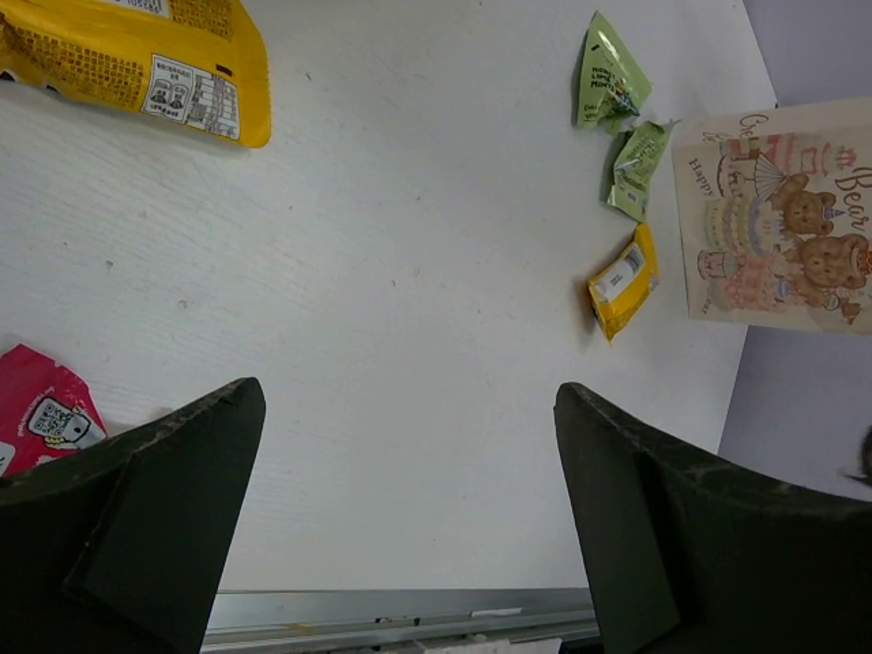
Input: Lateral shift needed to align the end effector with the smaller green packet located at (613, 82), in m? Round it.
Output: The side-to-side move that centers the gripper on the smaller green packet located at (613, 82) is 0.15 m right.
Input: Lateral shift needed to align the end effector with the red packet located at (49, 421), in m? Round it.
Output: The side-to-side move that centers the gripper on the red packet located at (49, 421) is 0.14 m left.
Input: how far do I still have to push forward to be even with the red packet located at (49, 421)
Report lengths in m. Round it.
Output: To be level with the red packet located at (49, 421), the gripper must still advance 0.02 m.
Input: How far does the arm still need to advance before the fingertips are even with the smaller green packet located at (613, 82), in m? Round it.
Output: Along where the gripper points, the separation between its tips and the smaller green packet located at (613, 82) is 0.34 m.
